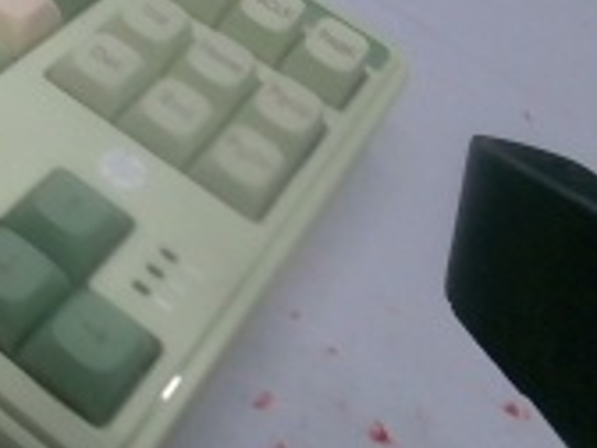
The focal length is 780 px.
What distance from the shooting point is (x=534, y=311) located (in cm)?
9.3

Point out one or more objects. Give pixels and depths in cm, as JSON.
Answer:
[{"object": "arrow keys", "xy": [62, 289], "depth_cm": 13.5}]

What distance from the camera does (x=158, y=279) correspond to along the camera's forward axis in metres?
0.15

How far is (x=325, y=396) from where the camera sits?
182mm

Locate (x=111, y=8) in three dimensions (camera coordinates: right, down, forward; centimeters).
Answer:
(-4.6, -5.4, 18.5)

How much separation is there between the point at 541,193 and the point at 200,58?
0.342 ft

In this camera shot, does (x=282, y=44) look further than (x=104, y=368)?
Yes

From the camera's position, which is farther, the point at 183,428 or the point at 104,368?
the point at 183,428

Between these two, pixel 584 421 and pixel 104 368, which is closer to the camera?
pixel 584 421

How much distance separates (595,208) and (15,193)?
0.10m

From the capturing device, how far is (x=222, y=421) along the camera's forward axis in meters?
0.17

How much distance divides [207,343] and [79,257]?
1.13 inches

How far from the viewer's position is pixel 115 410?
130 millimetres

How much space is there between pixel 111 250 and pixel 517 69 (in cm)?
21.3

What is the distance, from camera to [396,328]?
20.4 centimetres

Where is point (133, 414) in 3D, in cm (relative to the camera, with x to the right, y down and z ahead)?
(-2.8, 3.3, 13.2)

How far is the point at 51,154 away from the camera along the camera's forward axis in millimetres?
154

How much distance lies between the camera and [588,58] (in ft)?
1.13
